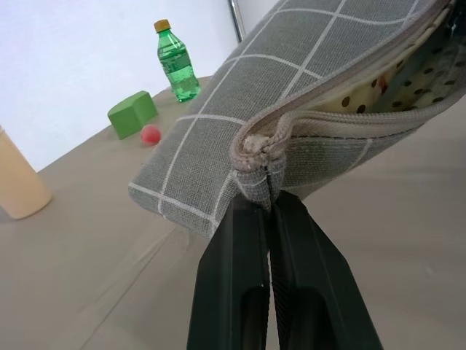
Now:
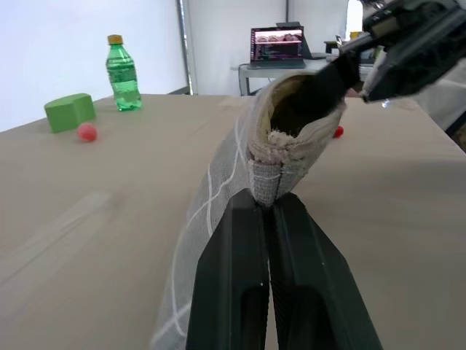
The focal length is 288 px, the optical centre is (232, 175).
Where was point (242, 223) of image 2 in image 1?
on the gripper
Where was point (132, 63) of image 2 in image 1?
[183, 48]
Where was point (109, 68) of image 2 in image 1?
[161, 59]
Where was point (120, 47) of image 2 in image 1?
[168, 33]
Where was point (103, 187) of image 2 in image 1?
hidden
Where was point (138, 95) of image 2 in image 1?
[196, 80]
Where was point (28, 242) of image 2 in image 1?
[107, 283]
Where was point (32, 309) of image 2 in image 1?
out of view
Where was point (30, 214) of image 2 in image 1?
[106, 244]
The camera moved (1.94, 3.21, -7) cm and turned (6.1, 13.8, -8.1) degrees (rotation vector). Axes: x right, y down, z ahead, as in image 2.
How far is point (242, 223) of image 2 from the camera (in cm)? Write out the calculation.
Match in image 1: it moves with the camera, so can't triangulate
Estimated depth ~ 7.0 cm
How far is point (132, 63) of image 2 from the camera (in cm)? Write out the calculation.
Match in image 1: (183, 48)
Lens distortion: small
With the camera's turn undone = (183, 48) rotated by (-6.1, -13.8, 8.1) degrees = (128, 66)
Disparity in x = 128 - 132 = -4 px, too small to triangulate
Estimated depth ~ 64.7 cm
